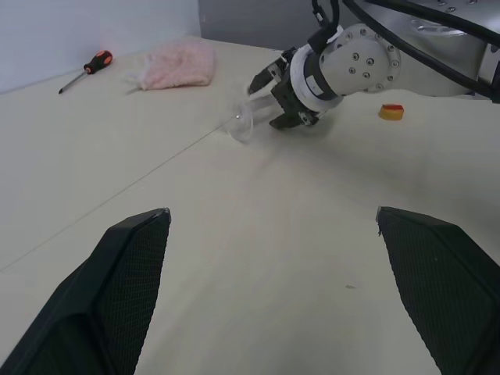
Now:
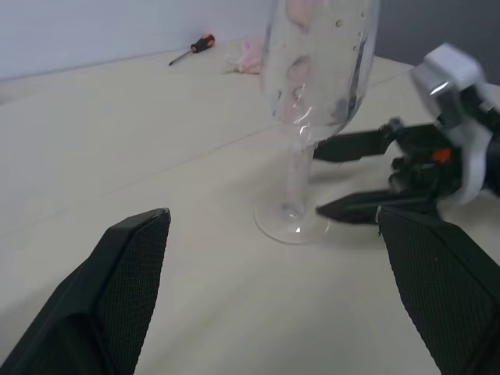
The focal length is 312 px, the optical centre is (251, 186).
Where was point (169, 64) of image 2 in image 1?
[60, 92]
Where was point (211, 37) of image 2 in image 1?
[107, 53]
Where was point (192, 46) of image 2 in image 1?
[85, 67]
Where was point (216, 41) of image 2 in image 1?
[113, 58]
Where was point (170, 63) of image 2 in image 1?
[60, 91]
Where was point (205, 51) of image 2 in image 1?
[102, 71]
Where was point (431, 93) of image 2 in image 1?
moved
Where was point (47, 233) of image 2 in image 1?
out of view
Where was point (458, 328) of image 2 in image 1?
on the gripper
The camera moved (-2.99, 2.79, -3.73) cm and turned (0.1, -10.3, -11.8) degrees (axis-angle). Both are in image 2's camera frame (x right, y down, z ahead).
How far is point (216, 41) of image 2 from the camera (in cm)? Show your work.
Same point in image 1: (113, 58)
Lens distortion: small
With the camera's turn undone = (113, 58) rotated by (-0.1, 10.3, 11.8) degrees = (202, 47)
Shift in x = 202 − 216 = -14 px
Pixels from centre = 202 − 251 = -49 px
Depth = (focal length × move right − pixels from centre × move ahead) ÷ shift = (312 × (-2.99) − (-49) × (-3.73)) ÷ (-14) = (-932.88 − 182.77) ÷ (-14) = -1115.65 ÷ (-14) = 79.7 cm
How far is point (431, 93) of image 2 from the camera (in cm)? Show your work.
Same point in image 1: it moved, so can't triangulate
Depth by eye ≈ 18.5 cm
